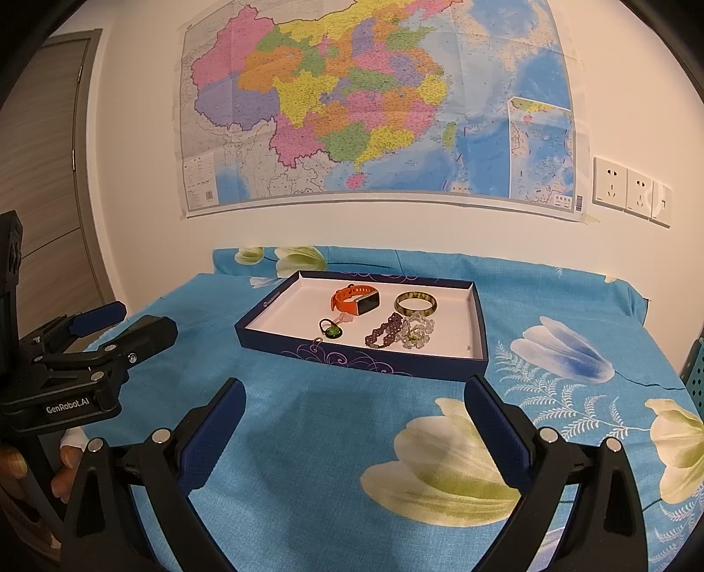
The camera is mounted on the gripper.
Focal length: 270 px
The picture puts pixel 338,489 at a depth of 167 millimeters.
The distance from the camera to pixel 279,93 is 408 millimeters.
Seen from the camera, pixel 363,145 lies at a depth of 424 millimeters.
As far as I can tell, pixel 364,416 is 229 millimeters from the camera.
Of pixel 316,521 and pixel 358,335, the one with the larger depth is pixel 358,335.
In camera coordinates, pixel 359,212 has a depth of 489 millimeters.
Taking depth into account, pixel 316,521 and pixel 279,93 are 651 millimeters apart.
